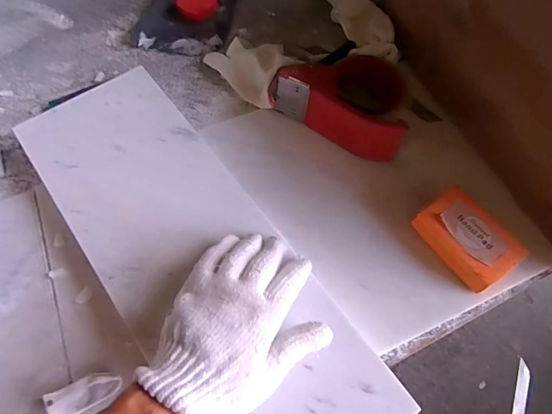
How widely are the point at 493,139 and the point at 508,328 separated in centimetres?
89.4

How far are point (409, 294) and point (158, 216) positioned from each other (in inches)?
10.04

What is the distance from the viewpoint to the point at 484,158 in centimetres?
41.0

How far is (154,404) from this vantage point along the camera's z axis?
24.1 cm

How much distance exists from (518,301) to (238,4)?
109.6cm

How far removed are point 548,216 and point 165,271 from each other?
38.7 cm

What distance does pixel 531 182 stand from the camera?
1.219ft

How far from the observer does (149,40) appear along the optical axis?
0.536 meters

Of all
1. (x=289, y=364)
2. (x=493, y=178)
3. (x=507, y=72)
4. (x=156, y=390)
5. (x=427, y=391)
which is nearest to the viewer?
(x=156, y=390)

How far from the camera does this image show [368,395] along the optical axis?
0.294m

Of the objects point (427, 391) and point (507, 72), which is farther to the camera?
point (427, 391)

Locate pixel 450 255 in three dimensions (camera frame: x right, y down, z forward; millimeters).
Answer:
(169, 47, 351)

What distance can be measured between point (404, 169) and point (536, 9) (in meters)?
0.187

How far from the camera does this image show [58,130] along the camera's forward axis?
412 millimetres

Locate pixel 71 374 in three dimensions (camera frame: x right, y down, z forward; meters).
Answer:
(-0.177, 0.146, 0.338)

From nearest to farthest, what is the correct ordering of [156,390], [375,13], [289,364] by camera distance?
[156,390]
[289,364]
[375,13]

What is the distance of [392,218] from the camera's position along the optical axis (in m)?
0.389

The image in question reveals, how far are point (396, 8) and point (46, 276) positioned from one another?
50.3 cm

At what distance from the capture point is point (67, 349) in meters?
0.346

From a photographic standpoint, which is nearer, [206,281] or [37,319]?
[206,281]

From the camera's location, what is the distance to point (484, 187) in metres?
0.400

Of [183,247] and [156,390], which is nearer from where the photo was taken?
[156,390]

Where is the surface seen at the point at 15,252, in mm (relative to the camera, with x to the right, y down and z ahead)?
(-258, 45, 391)
